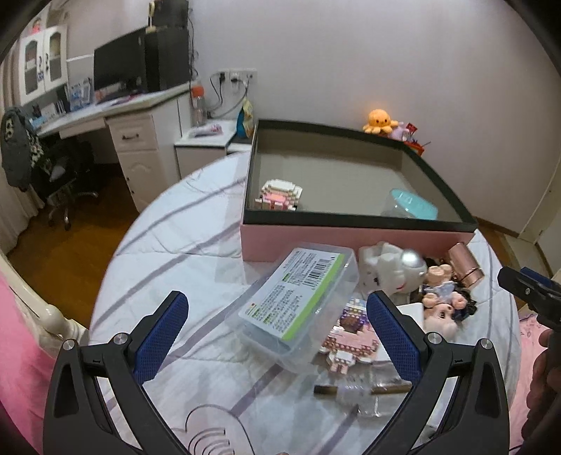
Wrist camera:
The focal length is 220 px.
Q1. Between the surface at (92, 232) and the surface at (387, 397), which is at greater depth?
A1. The farther one is the surface at (92, 232).

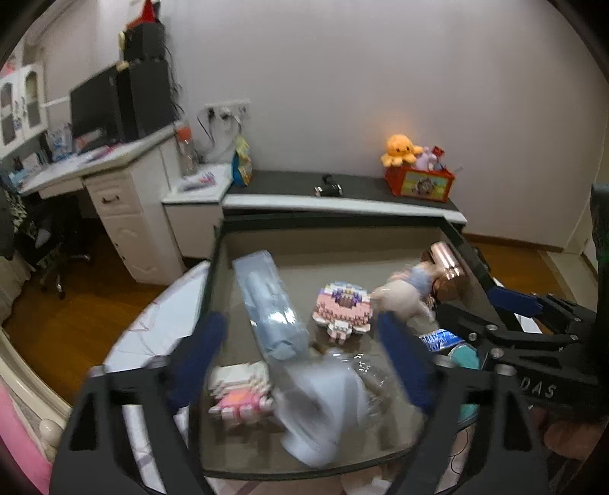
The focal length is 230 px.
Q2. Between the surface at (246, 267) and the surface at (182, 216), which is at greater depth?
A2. The farther one is the surface at (182, 216).

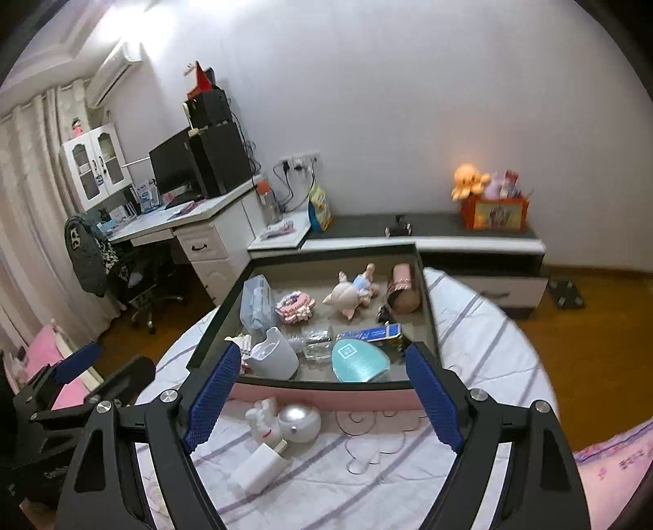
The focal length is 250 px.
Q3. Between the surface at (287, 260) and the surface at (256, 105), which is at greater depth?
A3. The farther one is the surface at (256, 105).

